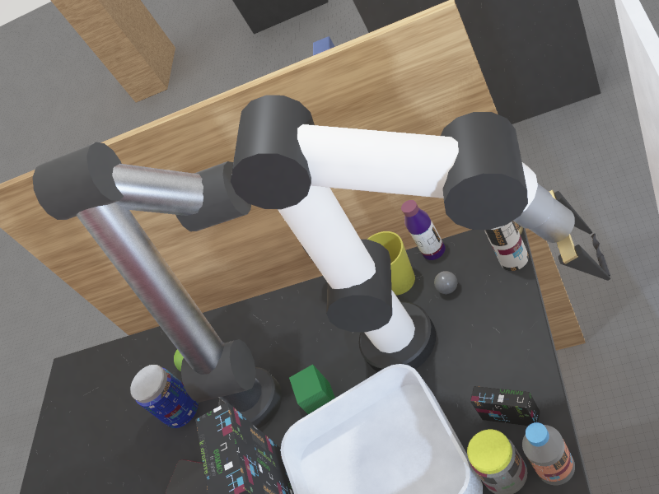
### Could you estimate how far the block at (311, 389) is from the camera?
~1.35 m

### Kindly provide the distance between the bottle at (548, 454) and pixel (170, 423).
~0.75 m

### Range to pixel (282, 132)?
~1.00 m

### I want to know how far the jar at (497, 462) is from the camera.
~1.10 m

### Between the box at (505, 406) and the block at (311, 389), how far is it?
~0.35 m

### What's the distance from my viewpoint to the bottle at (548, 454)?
~1.07 m

